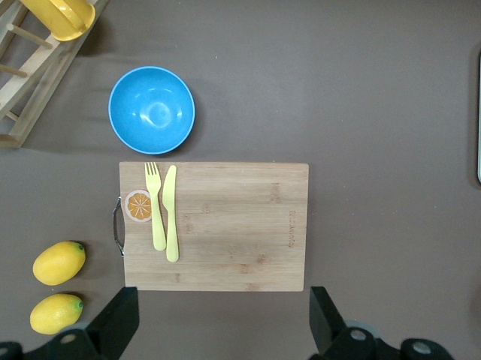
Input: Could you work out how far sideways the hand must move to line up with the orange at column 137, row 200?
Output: Around 0.172 m left.
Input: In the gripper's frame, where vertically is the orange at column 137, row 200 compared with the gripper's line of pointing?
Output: It's 0.002 m up.
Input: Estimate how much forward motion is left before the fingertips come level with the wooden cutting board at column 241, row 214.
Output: 0.350 m from the fingertips.
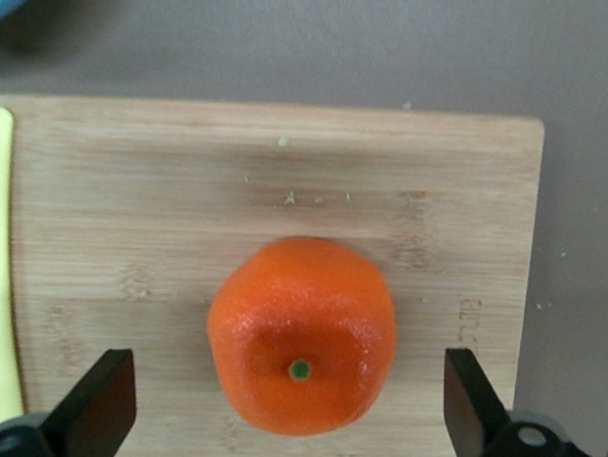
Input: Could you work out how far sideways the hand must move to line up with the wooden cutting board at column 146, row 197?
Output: Around 0.067 m left.
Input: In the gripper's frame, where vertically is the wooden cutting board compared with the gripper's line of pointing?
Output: It's 0.041 m up.
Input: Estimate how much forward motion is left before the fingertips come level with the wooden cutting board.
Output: 0.068 m from the fingertips.
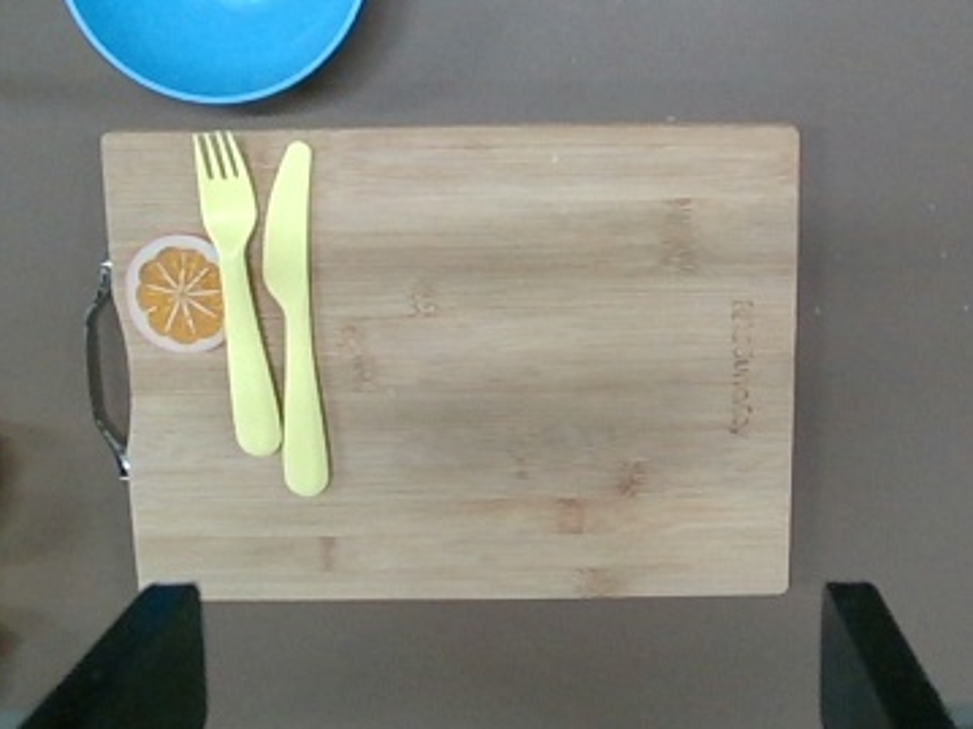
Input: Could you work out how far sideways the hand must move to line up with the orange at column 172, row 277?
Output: Around 0.184 m left.
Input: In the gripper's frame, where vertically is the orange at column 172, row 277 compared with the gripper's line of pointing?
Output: It's 0.001 m up.
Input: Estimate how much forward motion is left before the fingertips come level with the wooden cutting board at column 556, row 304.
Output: 0.340 m from the fingertips.
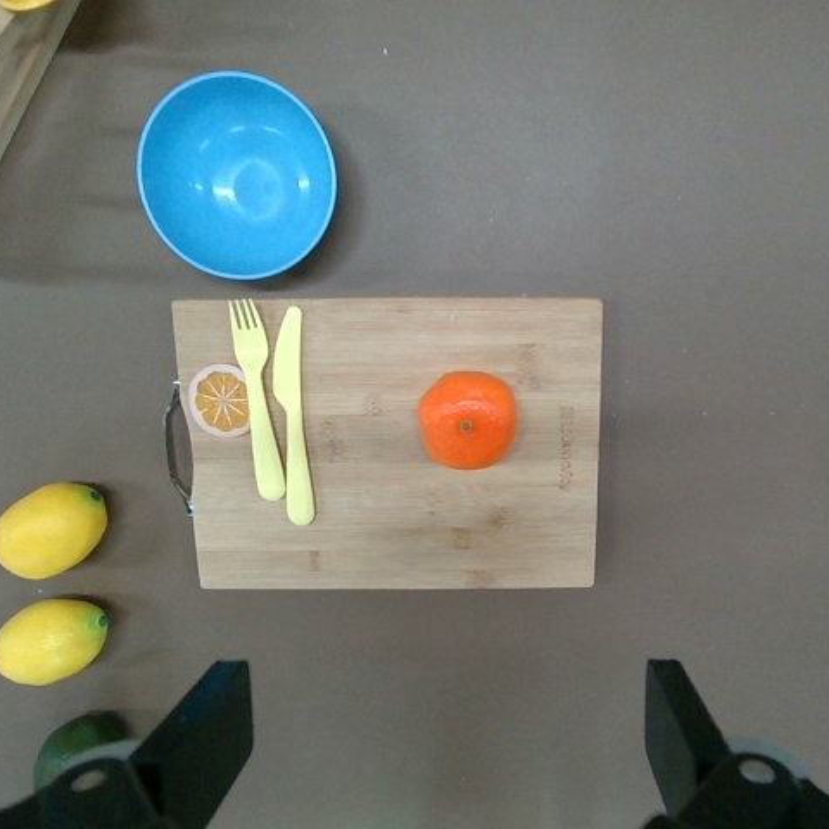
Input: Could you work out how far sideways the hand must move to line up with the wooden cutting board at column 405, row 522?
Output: Around 0.061 m left.
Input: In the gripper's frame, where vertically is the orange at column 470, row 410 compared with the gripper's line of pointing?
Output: It's 0.044 m up.
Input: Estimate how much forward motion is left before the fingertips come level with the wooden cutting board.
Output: 0.376 m from the fingertips.
